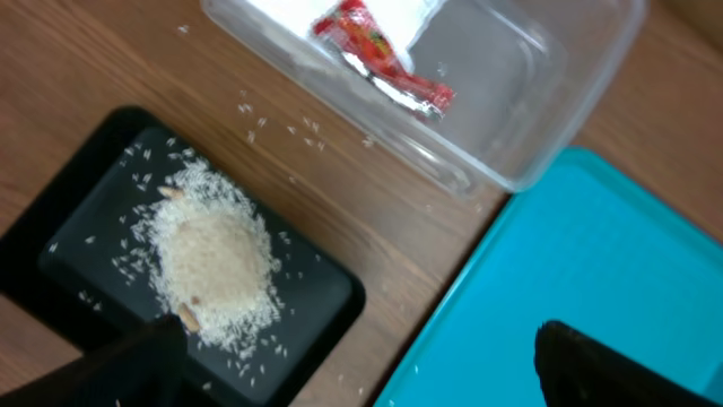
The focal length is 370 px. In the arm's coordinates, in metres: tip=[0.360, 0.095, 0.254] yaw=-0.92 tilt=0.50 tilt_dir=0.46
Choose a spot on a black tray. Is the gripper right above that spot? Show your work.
Black tray: at (92, 196)
Going straight down, the gripper lands at: (334, 250)
Gap right in the image ≈ -0.223 m
Gap up in the image ≈ 0.049 m
Image right, in the arm's axes = (cos(yaw), sin(yaw)) = (cos(-0.92), sin(-0.92)) = (0.606, -0.796)
Image up, in the arm's axes = (-sin(yaw), cos(yaw)) = (0.796, 0.606)
Move = gap right · image right + gap up · image up = -0.223 · (0.606, -0.796) + 0.049 · (0.796, 0.606) = (-0.096, 0.207) m
Goal = tip + move = (0.360, 0.095) + (-0.096, 0.207) = (0.264, 0.302) m
Length of the move = √((-0.096)² + 0.207²) = 0.228 m
Lined up (within 0.02 m)? 0.228 ≥ 0.02, so no
